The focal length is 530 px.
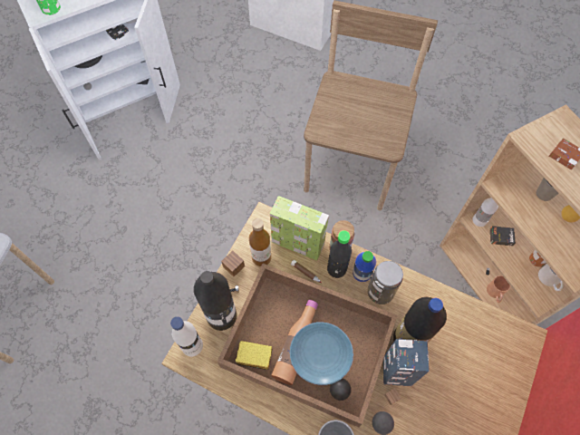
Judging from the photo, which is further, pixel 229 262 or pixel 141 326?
pixel 141 326

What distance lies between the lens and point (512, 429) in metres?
1.37

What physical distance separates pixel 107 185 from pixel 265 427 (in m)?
1.44

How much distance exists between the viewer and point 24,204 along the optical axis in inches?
104.31

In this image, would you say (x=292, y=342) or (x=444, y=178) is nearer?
(x=292, y=342)

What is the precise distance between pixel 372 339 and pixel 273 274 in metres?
0.33

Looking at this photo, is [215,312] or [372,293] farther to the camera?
[372,293]

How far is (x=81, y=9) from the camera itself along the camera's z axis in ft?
7.66

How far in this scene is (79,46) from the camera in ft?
8.48

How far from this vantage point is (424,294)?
1538 mm

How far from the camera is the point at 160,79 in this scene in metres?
2.66

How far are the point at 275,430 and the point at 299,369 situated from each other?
916 millimetres

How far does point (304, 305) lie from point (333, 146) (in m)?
0.94

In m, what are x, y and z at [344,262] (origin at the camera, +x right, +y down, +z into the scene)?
(0.152, 0.124, 1.457)

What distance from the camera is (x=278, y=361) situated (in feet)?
4.59

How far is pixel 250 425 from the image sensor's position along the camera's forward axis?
7.131 feet

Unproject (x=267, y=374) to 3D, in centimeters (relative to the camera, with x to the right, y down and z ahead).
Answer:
(-6.0, 42.8, 142.9)
